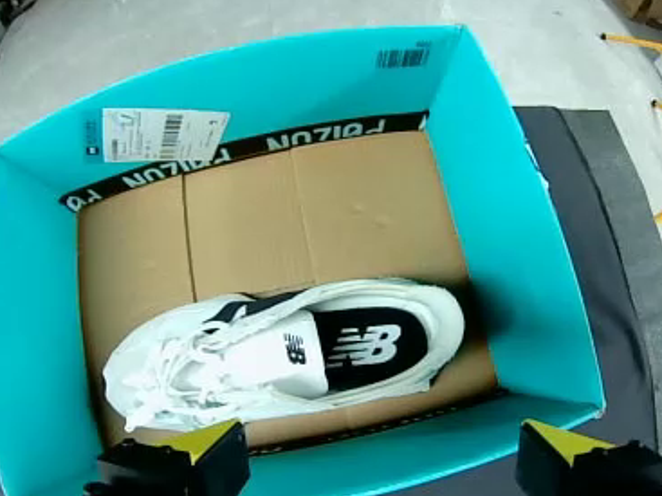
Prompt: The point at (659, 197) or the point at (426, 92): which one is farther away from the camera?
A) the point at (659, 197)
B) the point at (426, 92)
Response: A

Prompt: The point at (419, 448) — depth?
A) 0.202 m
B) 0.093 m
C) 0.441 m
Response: A

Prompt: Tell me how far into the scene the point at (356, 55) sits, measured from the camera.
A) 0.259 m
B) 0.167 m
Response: A

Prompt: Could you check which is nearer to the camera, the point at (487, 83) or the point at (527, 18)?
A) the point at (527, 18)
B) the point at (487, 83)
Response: B

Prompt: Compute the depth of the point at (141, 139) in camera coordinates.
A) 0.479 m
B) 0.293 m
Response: B

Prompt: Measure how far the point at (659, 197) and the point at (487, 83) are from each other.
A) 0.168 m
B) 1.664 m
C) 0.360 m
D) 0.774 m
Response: B

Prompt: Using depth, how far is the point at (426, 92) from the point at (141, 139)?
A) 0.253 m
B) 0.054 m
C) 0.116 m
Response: A

